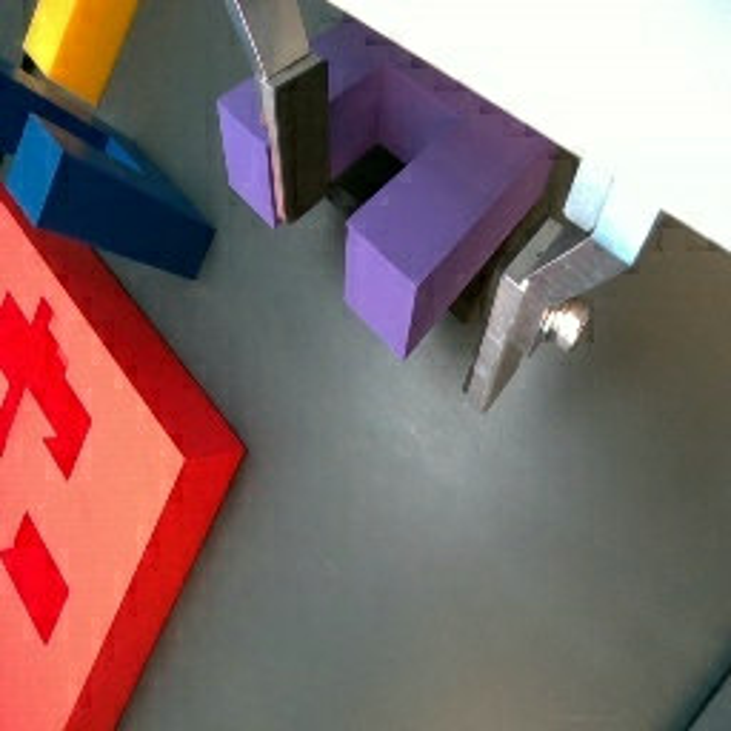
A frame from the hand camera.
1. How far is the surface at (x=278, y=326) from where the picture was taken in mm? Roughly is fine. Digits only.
266
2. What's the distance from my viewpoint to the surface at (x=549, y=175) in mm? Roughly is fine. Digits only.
210
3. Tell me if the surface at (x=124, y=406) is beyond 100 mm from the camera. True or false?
True.
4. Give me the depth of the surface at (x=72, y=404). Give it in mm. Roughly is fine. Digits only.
302
